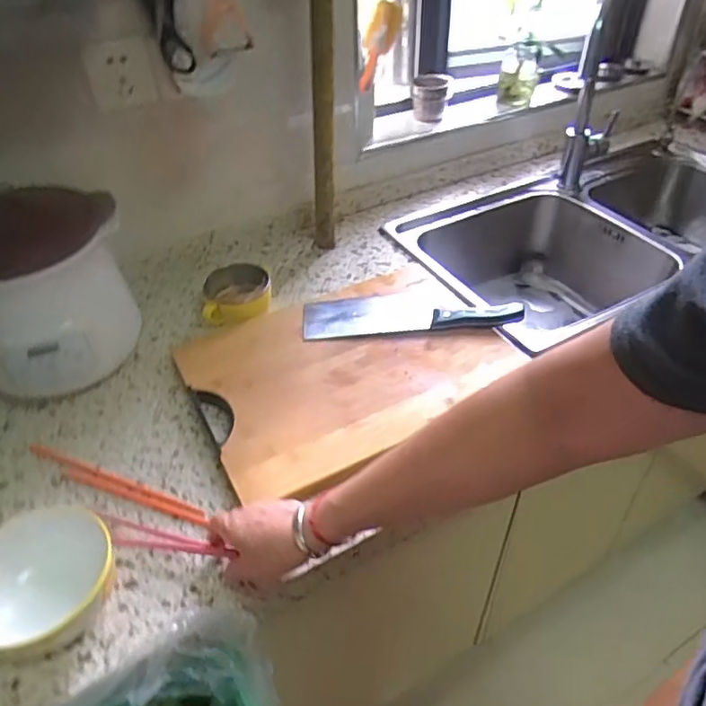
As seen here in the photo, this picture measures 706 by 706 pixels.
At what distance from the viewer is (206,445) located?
673 mm

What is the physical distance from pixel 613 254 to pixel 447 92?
1.434 feet

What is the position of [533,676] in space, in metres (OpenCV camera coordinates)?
(0.364, 0.654, 1.168)

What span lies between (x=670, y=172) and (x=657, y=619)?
3.112ft

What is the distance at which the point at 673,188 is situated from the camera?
1.214 metres

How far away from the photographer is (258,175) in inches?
37.75

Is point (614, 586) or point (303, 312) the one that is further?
point (614, 586)

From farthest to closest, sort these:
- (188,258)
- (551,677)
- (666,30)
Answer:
(666,30) → (551,677) → (188,258)

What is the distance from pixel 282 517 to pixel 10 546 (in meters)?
0.257

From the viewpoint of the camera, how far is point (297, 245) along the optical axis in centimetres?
98.8

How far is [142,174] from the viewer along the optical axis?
864mm

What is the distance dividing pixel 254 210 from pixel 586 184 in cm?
67.6

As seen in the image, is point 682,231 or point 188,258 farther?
point 682,231

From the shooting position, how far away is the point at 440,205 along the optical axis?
1.076 metres

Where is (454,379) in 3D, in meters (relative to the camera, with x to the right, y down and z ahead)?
(0.125, 0.033, 0.713)

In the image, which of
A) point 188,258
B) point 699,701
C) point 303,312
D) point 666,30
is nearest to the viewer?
point 699,701

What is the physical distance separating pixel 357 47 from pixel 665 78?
2.651 feet

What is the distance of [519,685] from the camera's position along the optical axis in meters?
1.159

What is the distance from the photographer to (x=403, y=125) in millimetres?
1088

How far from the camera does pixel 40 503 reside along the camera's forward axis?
0.628 m

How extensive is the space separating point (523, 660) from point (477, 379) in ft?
2.553

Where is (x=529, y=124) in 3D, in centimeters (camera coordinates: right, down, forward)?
(36.4, -47.2, 119.2)

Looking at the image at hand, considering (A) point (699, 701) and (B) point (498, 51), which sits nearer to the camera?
(A) point (699, 701)
